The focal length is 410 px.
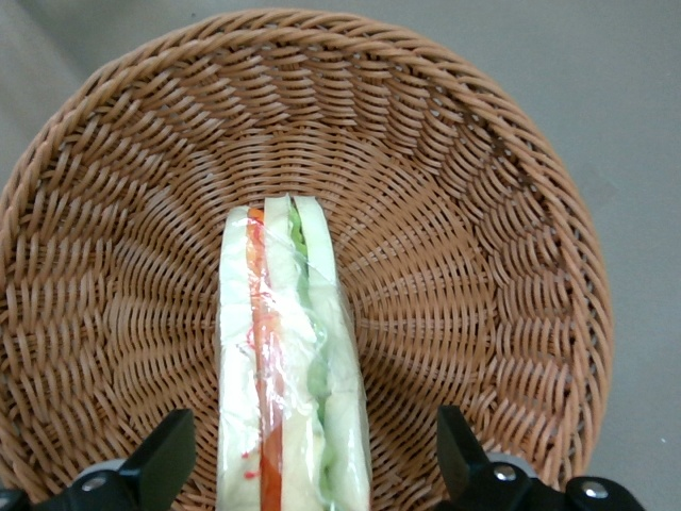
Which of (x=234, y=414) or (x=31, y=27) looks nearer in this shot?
(x=234, y=414)

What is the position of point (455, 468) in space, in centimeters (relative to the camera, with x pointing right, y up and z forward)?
(3.3, -6.0, 12.0)

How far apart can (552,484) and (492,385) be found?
0.172 feet

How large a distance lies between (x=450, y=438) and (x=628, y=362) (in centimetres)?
16.8

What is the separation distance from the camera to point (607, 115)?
0.766ft

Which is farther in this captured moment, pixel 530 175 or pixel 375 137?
pixel 375 137

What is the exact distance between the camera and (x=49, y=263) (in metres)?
0.214

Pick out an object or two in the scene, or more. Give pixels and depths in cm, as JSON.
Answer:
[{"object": "basket", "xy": [480, 214], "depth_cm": 21.1}]

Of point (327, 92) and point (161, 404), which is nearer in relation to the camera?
point (327, 92)

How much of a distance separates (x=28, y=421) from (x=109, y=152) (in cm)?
13.9

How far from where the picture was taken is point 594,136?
9.21 inches

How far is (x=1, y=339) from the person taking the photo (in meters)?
0.201

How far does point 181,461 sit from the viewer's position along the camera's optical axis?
135 mm

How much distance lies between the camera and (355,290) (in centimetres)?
23.0

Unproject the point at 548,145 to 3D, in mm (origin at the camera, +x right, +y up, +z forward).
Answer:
(87, 50, 175)

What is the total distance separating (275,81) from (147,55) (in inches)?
2.32

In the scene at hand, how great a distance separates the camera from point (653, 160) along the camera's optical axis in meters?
0.232

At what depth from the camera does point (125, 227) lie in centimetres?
23.5
